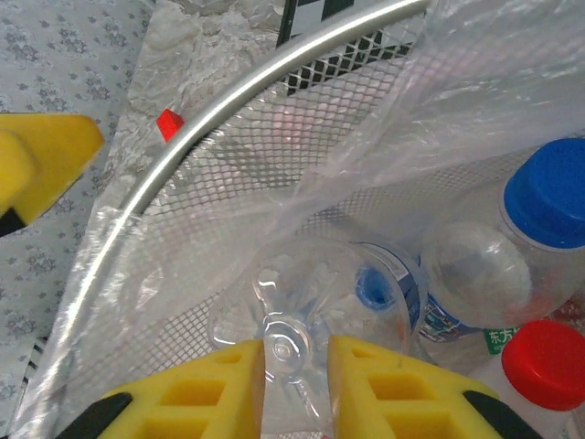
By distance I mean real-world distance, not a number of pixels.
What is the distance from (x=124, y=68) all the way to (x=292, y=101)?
0.76 m

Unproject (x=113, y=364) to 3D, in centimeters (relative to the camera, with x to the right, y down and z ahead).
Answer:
(-6.4, 5.1, 12.6)

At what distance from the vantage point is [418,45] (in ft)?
0.30

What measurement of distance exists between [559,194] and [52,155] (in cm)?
20.6

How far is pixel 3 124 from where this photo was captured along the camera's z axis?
16.1 cm

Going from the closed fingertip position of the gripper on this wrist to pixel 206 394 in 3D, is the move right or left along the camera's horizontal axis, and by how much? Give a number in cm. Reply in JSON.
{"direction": "left", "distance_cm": 1.9}

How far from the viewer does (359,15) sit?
0.288 feet

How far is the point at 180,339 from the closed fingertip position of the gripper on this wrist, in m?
0.07

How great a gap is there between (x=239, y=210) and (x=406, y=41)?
0.255 ft

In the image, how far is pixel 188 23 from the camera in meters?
0.63

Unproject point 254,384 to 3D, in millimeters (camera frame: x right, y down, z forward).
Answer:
(-9, 36, 78)

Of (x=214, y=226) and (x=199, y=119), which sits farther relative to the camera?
(x=214, y=226)

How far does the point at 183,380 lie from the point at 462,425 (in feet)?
0.17

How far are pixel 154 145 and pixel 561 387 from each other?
1.982 feet

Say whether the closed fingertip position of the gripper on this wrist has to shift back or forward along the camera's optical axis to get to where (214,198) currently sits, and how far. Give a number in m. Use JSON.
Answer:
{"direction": "forward", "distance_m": 0.033}

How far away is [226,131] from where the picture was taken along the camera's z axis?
0.11 metres

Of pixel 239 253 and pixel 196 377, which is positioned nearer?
pixel 196 377

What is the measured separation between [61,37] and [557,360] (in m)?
0.81

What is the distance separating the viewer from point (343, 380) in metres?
0.08

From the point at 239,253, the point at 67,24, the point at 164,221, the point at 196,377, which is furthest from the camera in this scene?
the point at 67,24

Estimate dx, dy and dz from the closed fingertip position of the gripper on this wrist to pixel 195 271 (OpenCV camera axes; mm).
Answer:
(-39, -16, 44)

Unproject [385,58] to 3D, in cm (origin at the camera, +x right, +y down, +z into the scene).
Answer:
(2.5, -4.3, 9.5)

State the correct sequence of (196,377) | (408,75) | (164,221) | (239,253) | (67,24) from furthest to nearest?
(67,24)
(239,253)
(164,221)
(408,75)
(196,377)

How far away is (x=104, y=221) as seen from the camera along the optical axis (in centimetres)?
11.3

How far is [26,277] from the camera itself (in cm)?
63.3

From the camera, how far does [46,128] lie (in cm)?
16.5

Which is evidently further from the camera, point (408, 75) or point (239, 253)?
point (239, 253)
